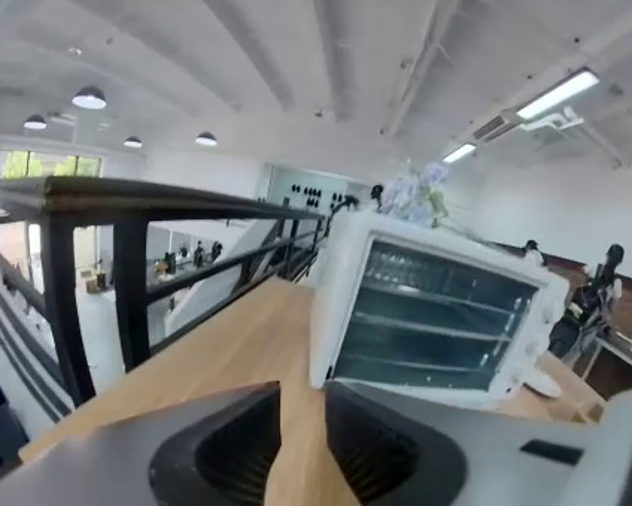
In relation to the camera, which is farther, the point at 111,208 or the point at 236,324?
the point at 236,324

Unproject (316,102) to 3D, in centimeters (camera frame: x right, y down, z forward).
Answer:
(5.5, -380.0, 512.1)

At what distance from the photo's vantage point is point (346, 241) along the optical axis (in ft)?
0.92

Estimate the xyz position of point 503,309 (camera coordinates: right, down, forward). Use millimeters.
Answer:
(315, 89, 310)

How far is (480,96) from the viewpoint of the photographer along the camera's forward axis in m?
2.77

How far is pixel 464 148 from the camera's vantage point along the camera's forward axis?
3676mm

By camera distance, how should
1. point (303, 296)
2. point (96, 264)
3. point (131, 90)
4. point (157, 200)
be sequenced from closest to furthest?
point (157, 200), point (303, 296), point (131, 90), point (96, 264)

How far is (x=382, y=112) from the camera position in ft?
15.43

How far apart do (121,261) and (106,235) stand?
879.4 centimetres

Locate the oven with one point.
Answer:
(447, 318)

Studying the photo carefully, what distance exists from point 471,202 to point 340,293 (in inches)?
262.91

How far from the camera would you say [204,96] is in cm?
499.2

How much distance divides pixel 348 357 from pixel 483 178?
683.7cm

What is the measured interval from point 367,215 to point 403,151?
6492 millimetres

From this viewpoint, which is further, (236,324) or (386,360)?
(236,324)

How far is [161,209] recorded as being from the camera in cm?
41.2

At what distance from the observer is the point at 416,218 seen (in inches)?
12.47

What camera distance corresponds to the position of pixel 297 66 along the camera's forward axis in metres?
3.71
